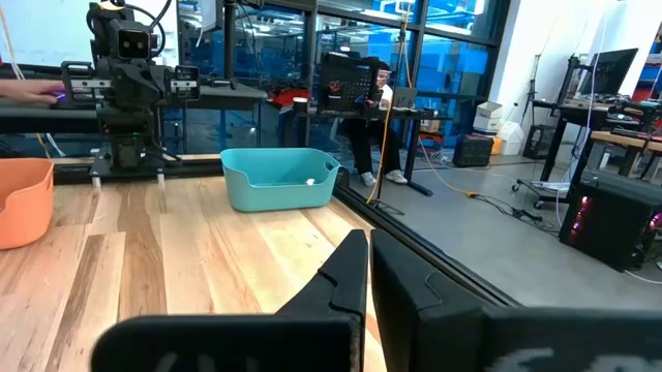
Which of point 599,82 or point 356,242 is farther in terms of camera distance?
point 599,82

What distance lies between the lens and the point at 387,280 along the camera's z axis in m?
0.079

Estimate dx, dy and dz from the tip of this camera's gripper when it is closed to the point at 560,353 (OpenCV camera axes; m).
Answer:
(0.013, -0.001, -0.074)

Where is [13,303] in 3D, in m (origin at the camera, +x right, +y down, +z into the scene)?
(-0.317, 0.114, 0.327)

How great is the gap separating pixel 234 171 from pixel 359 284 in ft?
1.670

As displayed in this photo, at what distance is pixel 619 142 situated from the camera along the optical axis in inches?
95.77

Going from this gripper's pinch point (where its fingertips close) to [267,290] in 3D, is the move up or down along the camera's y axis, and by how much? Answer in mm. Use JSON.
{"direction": "down", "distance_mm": 101}

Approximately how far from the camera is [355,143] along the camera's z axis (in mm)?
3333

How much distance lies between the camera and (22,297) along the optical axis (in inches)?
13.19

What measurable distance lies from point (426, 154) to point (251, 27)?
2594mm

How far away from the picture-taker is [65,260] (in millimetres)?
396

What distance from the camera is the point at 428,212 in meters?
2.939

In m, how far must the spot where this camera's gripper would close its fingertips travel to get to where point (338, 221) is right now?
0.471

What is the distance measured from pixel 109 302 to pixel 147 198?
0.936 feet

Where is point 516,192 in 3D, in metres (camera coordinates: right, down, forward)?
(1.956, 0.059, 3.638)

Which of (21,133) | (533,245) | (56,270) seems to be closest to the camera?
(56,270)

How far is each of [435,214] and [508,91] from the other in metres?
3.350

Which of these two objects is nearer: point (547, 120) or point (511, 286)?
point (511, 286)

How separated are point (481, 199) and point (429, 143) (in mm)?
1428

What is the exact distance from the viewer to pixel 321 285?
6.7 cm

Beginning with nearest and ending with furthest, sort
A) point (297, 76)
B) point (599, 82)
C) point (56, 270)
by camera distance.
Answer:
1. point (56, 270)
2. point (599, 82)
3. point (297, 76)

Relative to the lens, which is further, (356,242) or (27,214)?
(27,214)

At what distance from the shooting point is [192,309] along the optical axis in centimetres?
34.2

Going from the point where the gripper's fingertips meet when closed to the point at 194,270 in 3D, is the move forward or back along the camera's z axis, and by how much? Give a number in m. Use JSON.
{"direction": "forward", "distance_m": 0.298}

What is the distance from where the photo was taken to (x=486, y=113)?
17.215 feet

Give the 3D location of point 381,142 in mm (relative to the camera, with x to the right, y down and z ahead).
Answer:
(433, -444, 3297)

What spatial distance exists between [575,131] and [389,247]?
15.297 ft
